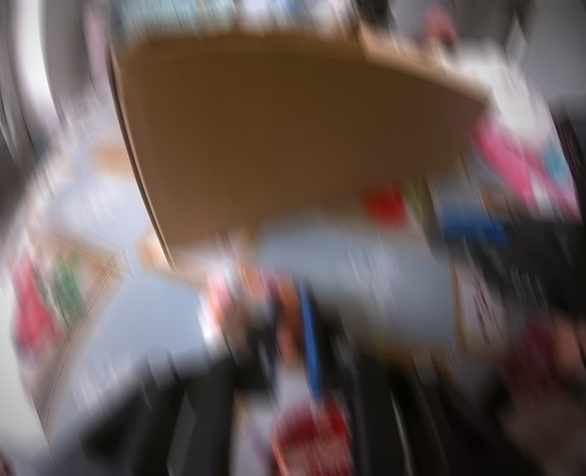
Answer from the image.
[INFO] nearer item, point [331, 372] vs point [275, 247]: point [331, 372]
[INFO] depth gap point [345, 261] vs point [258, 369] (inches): 3.2
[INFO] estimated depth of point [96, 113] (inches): 9.6
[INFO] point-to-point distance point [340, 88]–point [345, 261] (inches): 3.9
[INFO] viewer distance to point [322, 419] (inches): 3.7
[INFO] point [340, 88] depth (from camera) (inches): 3.6
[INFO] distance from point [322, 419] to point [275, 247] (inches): 3.9
